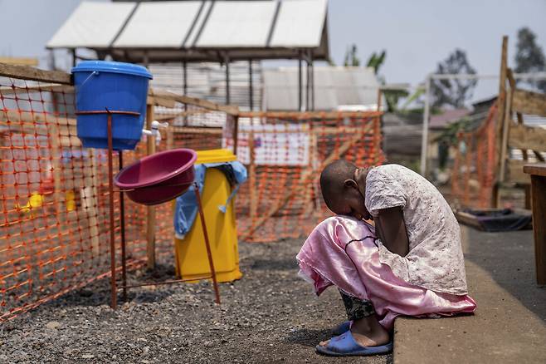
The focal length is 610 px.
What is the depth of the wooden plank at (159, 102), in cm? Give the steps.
Endpoints: (147, 100), (175, 103)
Real size ~ 26.0 cm
Apparent size = sqrt((175 - 147)**2 + (103 - 100)**2) = 28 px
Depth = focal length * real size / apparent size = 610 * 26.0 / 28 = 566.4 cm
